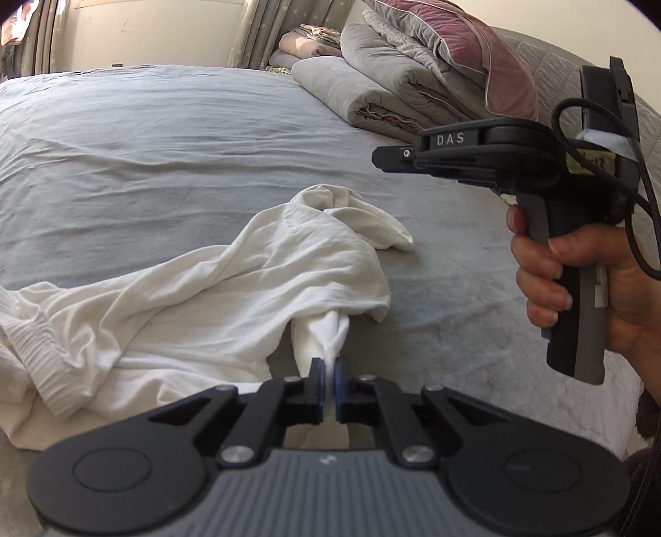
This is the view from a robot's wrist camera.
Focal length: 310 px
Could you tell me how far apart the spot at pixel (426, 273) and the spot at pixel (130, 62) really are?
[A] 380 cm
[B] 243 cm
[B]

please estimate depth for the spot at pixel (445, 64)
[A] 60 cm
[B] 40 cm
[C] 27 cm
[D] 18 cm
[A]

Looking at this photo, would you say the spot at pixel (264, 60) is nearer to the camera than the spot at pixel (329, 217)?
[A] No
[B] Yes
[A]

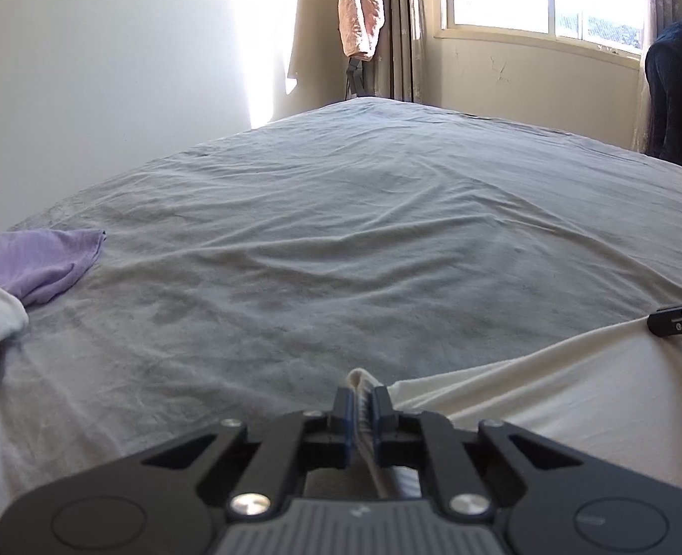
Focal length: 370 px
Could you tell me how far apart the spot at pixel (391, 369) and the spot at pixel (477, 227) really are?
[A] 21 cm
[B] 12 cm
[A]

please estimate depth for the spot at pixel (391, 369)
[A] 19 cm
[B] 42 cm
[A]

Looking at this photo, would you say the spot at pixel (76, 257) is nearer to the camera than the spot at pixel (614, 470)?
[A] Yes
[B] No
[B]

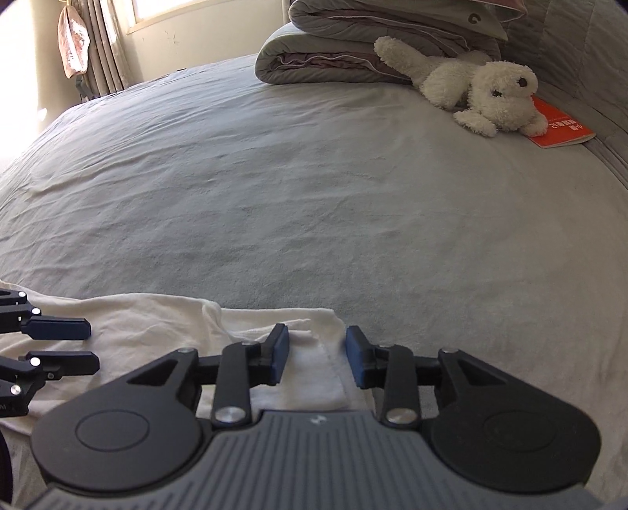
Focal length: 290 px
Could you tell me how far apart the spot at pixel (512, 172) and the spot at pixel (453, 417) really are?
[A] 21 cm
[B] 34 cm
[B]

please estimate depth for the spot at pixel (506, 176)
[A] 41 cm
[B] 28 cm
[B]

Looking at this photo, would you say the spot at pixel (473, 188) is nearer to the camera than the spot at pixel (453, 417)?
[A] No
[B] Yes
[A]

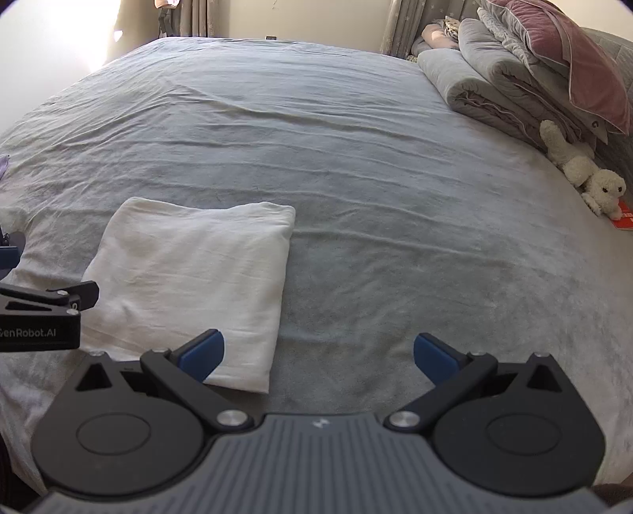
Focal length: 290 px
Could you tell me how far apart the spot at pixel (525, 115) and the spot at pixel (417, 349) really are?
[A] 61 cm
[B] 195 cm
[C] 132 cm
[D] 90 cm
[D]

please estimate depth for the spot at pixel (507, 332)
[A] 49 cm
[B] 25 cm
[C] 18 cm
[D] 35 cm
[B]

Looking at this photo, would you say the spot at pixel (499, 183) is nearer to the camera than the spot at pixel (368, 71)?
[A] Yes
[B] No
[A]

